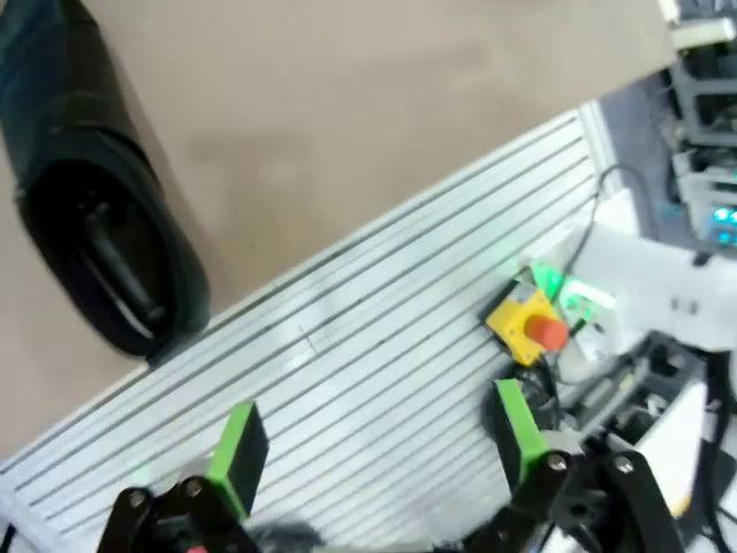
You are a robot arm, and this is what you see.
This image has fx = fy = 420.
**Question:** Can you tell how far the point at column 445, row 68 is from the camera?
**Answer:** Roughly 297 millimetres.

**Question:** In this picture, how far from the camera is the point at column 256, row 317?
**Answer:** Roughly 433 millimetres.

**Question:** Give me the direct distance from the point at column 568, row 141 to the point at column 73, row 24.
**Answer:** Roughly 584 millimetres.

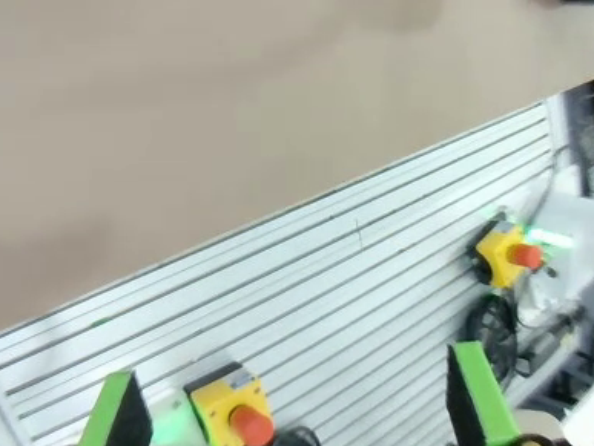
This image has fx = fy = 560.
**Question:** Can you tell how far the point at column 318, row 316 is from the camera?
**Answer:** Roughly 712 millimetres.

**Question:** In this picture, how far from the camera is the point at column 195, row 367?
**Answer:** Roughly 624 millimetres.

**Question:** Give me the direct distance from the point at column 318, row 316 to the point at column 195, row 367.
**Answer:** Roughly 175 millimetres.

